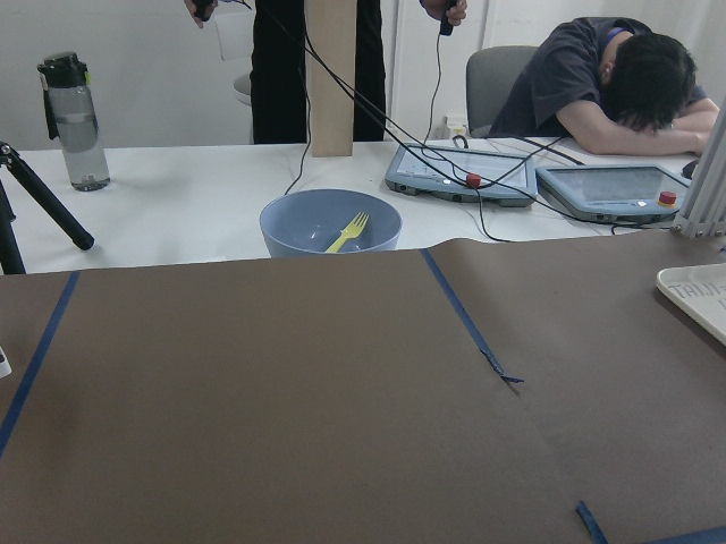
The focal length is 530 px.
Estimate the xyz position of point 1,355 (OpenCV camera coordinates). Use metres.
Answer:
(-0.305, 0.068, 0.442)

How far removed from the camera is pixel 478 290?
0.58 m

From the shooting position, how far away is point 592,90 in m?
1.27

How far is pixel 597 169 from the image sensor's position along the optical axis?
1.11 m

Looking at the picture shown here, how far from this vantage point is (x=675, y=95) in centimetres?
123.3

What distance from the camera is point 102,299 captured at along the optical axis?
536 mm

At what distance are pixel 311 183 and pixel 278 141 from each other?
31.3 centimetres

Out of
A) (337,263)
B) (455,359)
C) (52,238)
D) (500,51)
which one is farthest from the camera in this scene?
(500,51)

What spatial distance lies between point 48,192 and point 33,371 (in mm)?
383

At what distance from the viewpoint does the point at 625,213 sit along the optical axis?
94.1 cm

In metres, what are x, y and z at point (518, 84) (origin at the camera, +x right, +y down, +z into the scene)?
(0.439, -0.540, 1.491)

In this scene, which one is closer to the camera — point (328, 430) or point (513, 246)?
point (328, 430)

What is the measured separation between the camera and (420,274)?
1.987ft

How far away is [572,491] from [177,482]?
280mm

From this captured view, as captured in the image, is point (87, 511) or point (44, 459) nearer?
point (87, 511)

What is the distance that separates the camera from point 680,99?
124.4 cm

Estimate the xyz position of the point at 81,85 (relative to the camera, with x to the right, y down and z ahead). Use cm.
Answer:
(-47.5, -32.0, 88.5)

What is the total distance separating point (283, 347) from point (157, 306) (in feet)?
0.47

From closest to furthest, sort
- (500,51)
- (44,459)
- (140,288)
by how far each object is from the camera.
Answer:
(44,459), (140,288), (500,51)

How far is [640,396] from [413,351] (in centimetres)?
20.1

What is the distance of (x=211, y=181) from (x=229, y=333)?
60.5cm

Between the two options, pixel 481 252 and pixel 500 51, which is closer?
pixel 481 252

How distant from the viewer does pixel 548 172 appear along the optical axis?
1079mm
